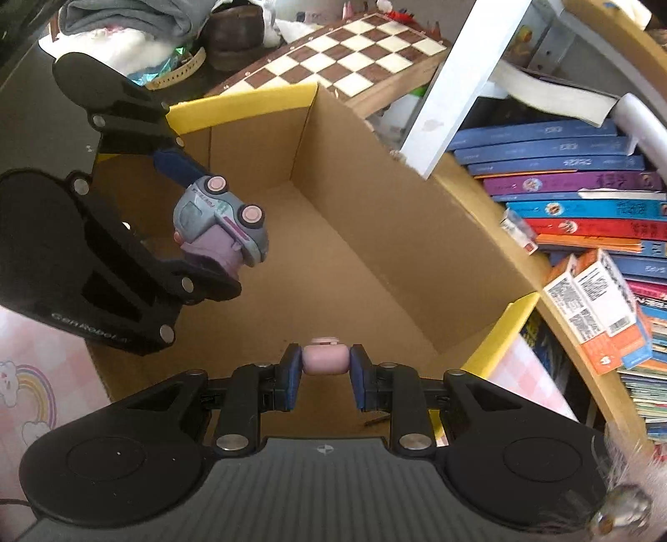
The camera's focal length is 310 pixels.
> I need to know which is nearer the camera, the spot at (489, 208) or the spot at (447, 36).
spot at (489, 208)
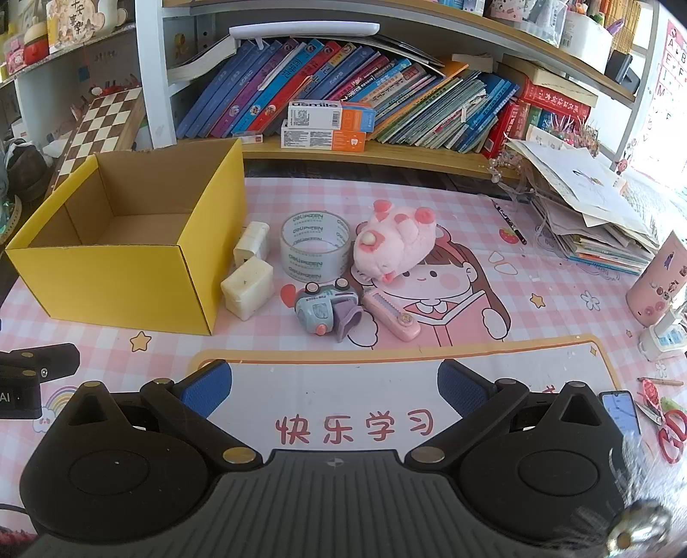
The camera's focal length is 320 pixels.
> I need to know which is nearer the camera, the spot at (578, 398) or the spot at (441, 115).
spot at (578, 398)
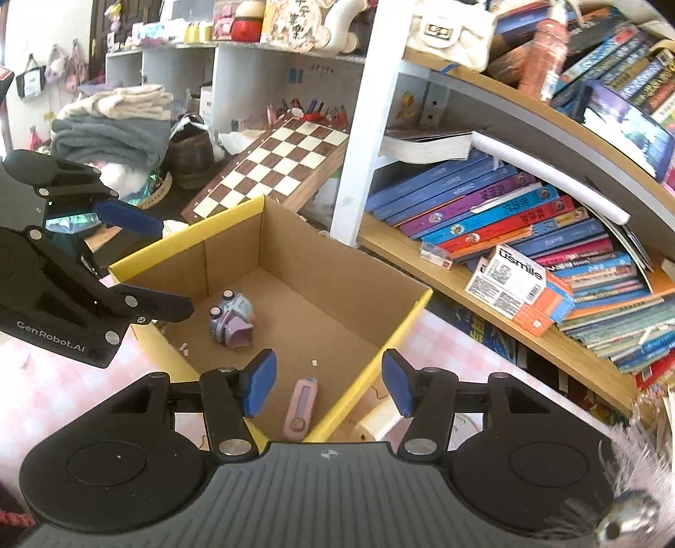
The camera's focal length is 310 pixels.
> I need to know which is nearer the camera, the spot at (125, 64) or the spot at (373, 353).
spot at (373, 353)
